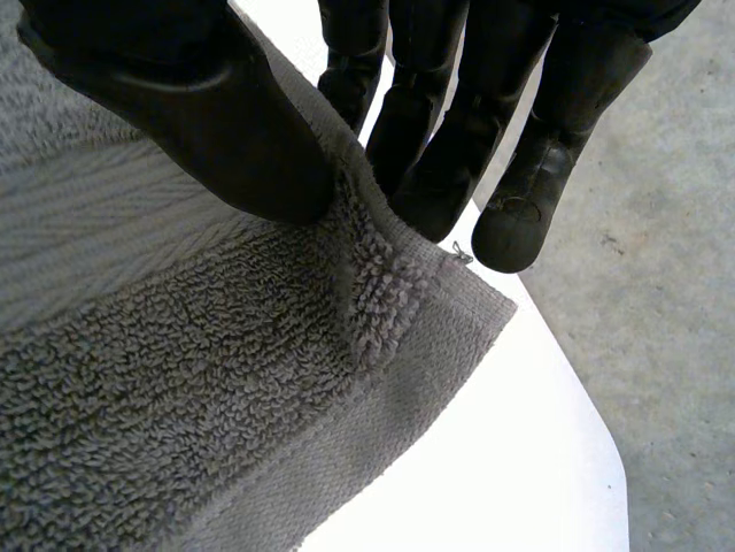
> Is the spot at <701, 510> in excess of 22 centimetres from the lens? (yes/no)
yes
